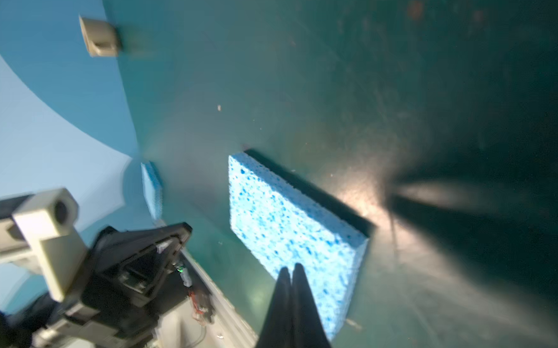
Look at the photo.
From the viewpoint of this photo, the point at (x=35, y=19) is forty-six centimetres away.
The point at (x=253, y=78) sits fifteen centimetres from the camera.
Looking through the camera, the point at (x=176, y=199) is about forty-one centimetres away.
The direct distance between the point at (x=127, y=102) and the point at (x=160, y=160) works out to twenty-six centimetres.
